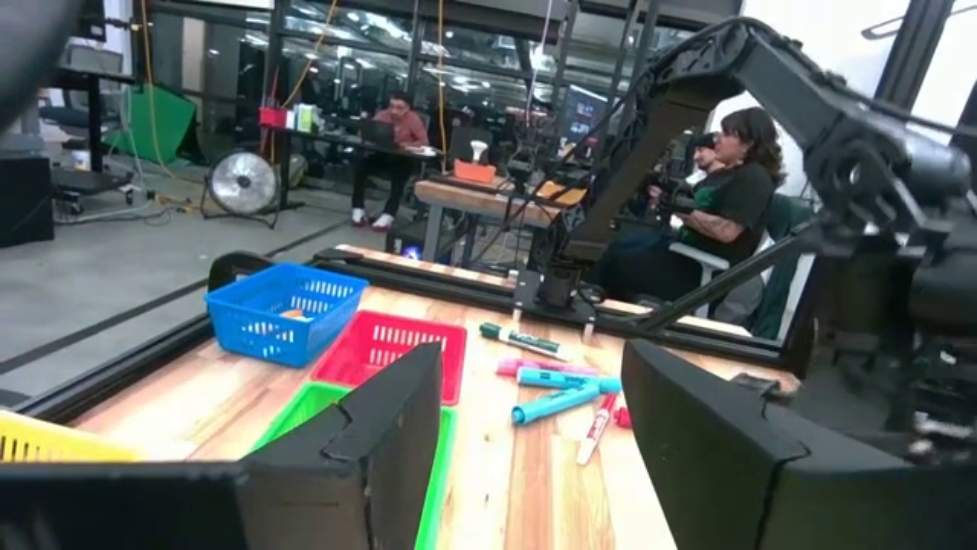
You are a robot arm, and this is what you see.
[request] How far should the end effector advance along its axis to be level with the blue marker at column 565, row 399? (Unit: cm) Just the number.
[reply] 32.9
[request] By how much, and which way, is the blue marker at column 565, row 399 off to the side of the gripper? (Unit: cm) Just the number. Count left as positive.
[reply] -6.3
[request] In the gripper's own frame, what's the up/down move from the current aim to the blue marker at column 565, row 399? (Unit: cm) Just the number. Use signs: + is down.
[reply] 22.7
